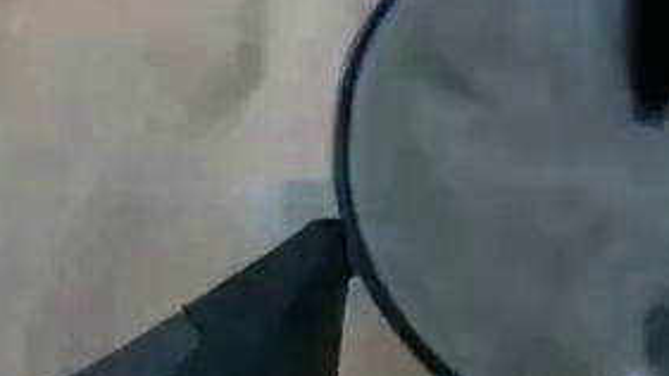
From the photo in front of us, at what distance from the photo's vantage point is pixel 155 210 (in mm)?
228

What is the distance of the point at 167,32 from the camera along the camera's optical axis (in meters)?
0.252

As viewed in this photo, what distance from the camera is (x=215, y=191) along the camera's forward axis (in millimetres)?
228

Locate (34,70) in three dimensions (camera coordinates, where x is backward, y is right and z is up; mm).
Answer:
(-253, -95, 38)

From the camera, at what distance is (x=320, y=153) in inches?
8.94

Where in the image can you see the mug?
(455, 201)

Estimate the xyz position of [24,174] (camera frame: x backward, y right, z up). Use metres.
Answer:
(-0.239, -0.092, 0.004)

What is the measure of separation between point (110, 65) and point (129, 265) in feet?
0.221

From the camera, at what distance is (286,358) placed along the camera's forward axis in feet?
0.224

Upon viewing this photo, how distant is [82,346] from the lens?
216 millimetres

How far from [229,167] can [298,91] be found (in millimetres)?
31

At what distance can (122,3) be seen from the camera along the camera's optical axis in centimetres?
25.9

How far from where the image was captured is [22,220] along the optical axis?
0.764 ft
